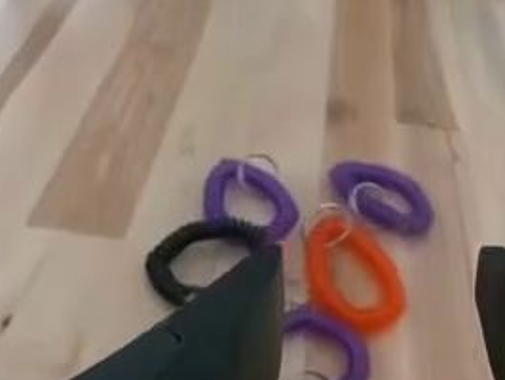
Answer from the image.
Q: To grasp the orange keychain seen at column 335, row 232, what opening width is needed, in mm?
A: 57 millimetres
